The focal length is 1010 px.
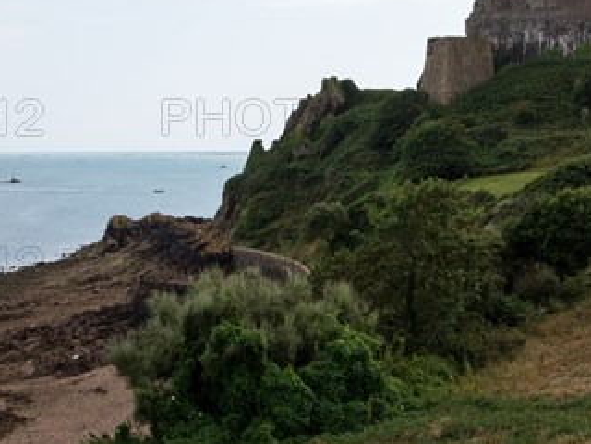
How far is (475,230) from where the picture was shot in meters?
23.7

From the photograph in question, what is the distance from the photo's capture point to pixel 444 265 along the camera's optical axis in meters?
22.4

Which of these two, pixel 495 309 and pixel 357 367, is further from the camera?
pixel 495 309

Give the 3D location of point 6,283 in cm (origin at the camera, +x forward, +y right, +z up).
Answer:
(6108, -1727, -370)

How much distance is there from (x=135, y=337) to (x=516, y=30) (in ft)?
149

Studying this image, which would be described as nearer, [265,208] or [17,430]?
[17,430]

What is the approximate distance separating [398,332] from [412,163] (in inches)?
987

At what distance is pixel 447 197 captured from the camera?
74.2 ft

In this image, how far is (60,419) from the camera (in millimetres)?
26837

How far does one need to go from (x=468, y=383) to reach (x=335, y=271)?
640 centimetres

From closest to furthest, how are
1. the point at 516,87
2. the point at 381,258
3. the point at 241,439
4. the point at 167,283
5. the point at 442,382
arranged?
1. the point at 241,439
2. the point at 442,382
3. the point at 381,258
4. the point at 167,283
5. the point at 516,87

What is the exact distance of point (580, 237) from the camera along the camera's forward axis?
91.9 feet

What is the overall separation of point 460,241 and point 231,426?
357 inches

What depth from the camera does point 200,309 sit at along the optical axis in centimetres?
1663

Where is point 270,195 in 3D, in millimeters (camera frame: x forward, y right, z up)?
(58086, -1423, 1545)

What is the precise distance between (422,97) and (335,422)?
4326 cm

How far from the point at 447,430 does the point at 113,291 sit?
4293 cm

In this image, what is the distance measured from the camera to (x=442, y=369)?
786 inches

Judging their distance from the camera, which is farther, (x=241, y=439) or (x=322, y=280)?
(x=322, y=280)

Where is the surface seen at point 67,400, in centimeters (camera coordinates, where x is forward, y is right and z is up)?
(2929, -655, -512)

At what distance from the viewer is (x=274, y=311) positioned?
56.1 feet

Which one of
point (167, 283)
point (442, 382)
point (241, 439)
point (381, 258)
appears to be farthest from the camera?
point (167, 283)

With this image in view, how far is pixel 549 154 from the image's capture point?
150 feet
